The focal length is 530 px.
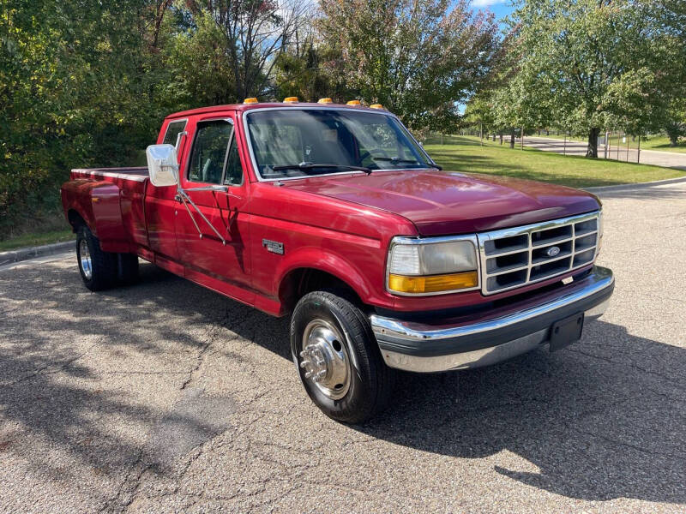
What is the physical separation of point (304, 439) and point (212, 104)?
54.9 feet

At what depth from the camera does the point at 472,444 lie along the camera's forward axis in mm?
3039

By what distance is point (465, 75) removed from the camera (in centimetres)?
1378

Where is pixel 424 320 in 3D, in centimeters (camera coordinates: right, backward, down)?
(44, -284, 34)

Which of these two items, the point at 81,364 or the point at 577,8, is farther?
the point at 577,8

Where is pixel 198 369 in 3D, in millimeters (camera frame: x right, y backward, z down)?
(-1112, -4074, 868)

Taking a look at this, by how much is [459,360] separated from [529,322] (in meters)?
0.49

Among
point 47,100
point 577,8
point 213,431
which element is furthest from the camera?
point 577,8

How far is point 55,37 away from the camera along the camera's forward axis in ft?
27.7

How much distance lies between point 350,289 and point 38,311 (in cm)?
407

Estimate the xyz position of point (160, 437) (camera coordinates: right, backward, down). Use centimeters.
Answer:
(-109, -316, 108)

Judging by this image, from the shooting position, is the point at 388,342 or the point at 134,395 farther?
the point at 134,395

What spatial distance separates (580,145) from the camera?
195ft

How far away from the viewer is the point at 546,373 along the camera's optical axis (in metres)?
3.88

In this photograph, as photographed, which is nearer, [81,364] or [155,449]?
[155,449]

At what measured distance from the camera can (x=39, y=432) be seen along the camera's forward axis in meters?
3.27

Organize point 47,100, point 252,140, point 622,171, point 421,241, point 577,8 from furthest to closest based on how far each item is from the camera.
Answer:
point 577,8 > point 622,171 > point 47,100 > point 252,140 > point 421,241

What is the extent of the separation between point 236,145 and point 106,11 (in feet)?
24.7

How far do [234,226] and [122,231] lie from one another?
239cm

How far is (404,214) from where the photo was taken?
2.73 m

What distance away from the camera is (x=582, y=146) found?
5450cm

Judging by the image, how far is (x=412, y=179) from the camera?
3.68 metres

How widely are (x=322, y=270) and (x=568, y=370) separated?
6.83 feet
